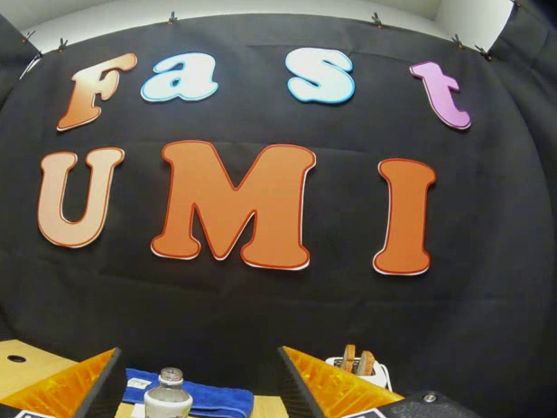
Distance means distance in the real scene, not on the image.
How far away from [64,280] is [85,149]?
41.5 cm

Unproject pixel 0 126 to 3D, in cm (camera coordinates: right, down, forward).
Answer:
(-99.5, -39.3, 66.4)

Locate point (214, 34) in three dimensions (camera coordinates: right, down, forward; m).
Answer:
(-0.177, -0.726, 0.863)

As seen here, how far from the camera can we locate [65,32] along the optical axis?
0.95 m

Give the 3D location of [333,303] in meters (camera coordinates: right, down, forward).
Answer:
(0.124, 0.217, 0.570)

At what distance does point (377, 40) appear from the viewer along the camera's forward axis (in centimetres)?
86.9

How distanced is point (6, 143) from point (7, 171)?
150mm

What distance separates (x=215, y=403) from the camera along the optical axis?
0.45 metres

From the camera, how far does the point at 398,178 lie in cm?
63.9

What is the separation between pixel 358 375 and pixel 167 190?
58.9cm

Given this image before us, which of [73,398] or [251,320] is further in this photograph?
[251,320]

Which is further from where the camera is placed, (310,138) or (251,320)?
(310,138)

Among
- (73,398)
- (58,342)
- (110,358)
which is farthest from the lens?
(58,342)

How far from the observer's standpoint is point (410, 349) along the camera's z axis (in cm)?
55.3

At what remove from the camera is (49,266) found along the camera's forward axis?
1.812 feet

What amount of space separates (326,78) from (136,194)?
2.096ft

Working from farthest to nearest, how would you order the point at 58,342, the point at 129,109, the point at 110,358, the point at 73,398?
the point at 129,109, the point at 58,342, the point at 110,358, the point at 73,398

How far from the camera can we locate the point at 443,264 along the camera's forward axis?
593 millimetres

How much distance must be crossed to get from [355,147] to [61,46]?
139.9cm

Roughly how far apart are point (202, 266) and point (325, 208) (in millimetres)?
294

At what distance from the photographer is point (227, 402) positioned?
1.508 feet

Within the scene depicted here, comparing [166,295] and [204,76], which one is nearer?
[166,295]

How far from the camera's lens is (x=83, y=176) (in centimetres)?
62.7
